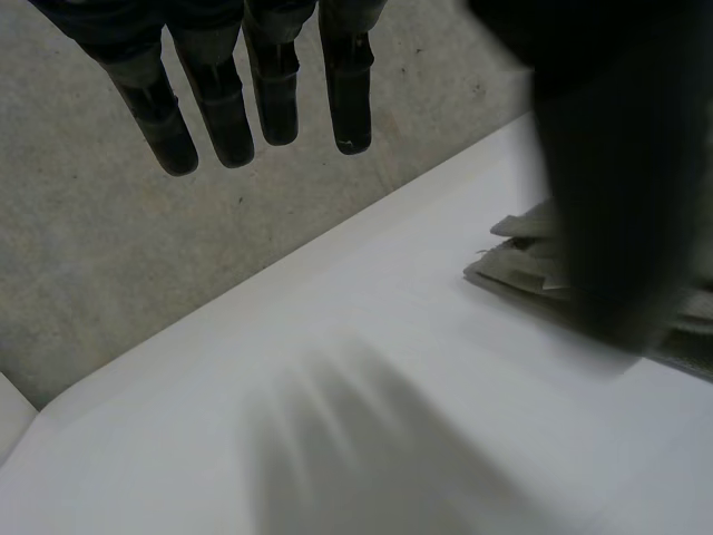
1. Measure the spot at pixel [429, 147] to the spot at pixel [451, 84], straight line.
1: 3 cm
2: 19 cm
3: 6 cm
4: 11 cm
4
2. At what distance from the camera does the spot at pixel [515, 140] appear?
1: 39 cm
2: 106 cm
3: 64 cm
3
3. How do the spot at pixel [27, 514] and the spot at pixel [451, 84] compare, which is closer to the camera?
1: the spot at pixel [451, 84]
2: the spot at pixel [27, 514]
2
